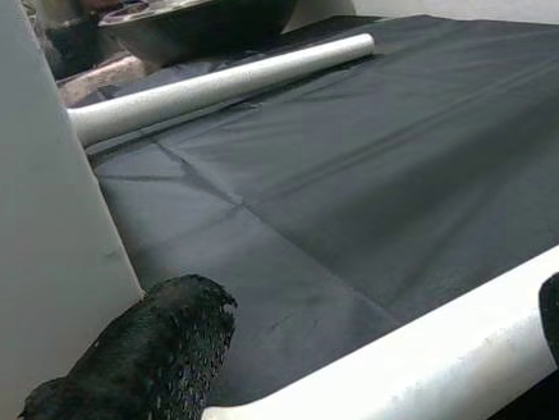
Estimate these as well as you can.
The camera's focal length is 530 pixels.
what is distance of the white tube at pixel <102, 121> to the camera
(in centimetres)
roughly 58.0 cm

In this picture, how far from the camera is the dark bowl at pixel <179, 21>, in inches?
roughly 33.9 in

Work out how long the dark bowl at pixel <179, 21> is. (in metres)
roughly 0.309 m

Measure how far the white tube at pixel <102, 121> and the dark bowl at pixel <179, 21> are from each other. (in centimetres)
roughly 36.4 cm

